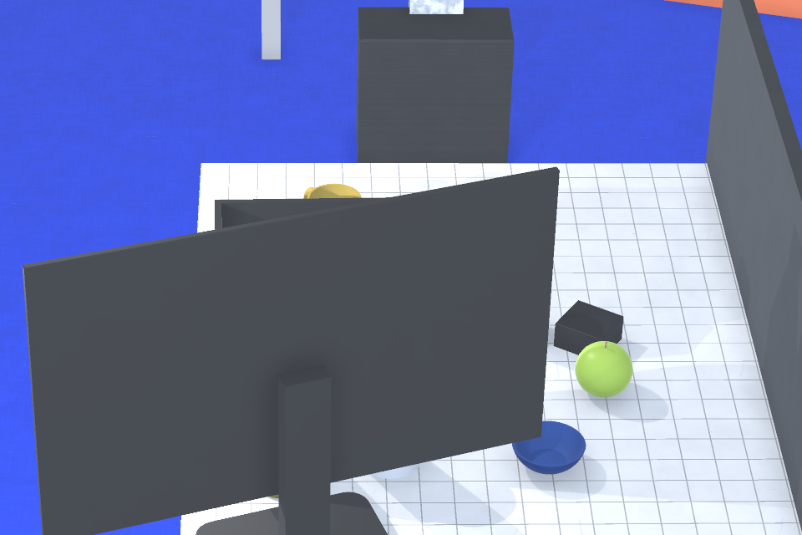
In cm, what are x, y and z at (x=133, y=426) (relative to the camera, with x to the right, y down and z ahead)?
(-29.9, 17.8, 282.4)

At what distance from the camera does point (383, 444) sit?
2973 mm

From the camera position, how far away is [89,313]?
2719mm

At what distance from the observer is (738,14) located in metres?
3.52

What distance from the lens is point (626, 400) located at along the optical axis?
3295mm

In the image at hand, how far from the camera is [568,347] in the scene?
132.97 inches

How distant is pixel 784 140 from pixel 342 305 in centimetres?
69.0

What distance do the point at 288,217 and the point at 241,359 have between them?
0.18 meters

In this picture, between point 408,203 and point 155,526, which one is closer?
point 408,203

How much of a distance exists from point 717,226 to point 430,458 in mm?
810

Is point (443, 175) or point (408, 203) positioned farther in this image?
point (443, 175)

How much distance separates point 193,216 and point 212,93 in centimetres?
50.7

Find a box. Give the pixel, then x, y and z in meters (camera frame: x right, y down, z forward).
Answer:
(586, 328), at (0.247, 0.080, 3.361)

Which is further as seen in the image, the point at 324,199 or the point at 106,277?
the point at 324,199

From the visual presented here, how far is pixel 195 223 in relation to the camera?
205.20 inches

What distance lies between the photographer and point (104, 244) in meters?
5.14

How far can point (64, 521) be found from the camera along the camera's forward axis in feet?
9.39

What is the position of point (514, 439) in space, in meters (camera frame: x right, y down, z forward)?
(0.136, 0.207, 3.044)
